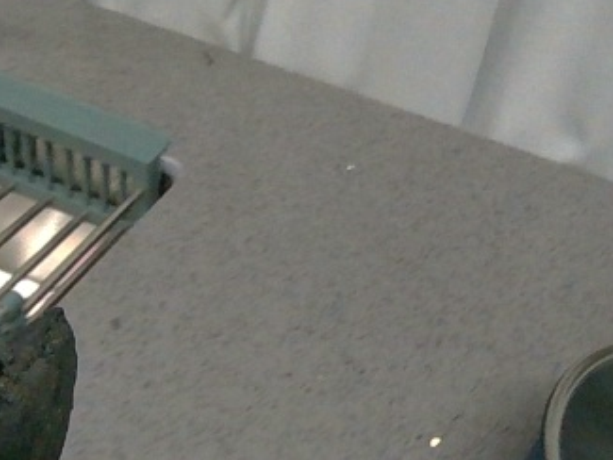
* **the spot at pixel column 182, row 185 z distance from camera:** 543 mm.
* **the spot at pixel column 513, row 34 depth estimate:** 604 mm.
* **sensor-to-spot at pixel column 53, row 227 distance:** 595 mm.
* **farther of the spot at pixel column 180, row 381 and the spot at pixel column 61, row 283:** The spot at pixel column 61, row 283.
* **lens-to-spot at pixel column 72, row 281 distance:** 545 mm.
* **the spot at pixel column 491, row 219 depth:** 565 mm.
